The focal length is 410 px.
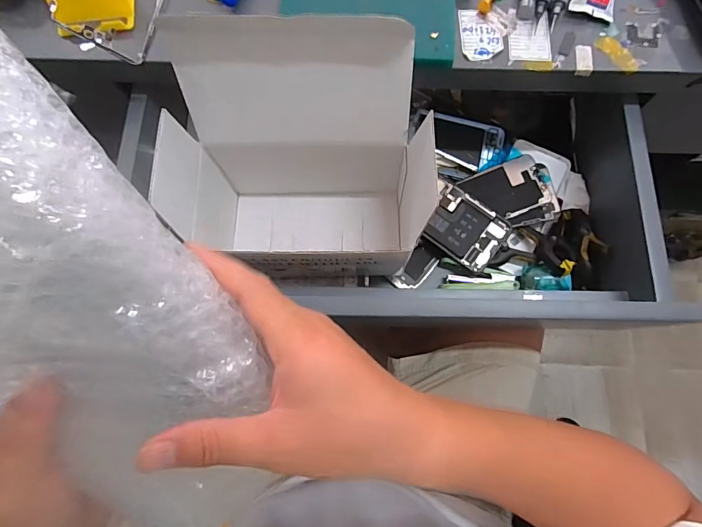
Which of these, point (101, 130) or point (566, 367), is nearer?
point (101, 130)

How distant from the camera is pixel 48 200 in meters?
0.183

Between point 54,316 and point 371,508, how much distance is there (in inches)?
11.83

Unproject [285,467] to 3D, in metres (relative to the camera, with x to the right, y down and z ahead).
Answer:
(-0.032, 0.102, 0.221)

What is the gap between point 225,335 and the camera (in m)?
0.240

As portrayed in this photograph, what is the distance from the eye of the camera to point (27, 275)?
183mm

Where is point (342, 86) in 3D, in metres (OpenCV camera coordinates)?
(-0.006, -0.152, 0.345)

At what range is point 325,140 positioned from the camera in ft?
1.257

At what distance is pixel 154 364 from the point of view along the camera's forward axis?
0.222 m

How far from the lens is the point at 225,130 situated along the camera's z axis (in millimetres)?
372

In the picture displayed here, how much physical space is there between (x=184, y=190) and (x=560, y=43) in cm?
37.5

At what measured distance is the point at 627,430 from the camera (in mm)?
957

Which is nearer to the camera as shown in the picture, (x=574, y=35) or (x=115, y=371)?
(x=115, y=371)

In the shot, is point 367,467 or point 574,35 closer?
point 367,467

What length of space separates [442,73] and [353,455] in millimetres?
331

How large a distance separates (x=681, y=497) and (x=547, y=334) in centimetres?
75.9

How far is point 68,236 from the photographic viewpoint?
18.6 centimetres

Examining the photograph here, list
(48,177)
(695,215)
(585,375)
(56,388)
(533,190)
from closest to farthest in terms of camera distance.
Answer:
(48,177), (56,388), (533,190), (695,215), (585,375)

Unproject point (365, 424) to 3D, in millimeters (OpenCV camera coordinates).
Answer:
(9, 86, 231)

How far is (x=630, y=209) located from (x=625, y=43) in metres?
0.163

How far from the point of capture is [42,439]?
9.09 inches

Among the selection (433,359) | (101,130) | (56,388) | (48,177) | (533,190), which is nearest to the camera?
(48,177)

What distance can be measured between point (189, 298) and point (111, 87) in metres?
0.339
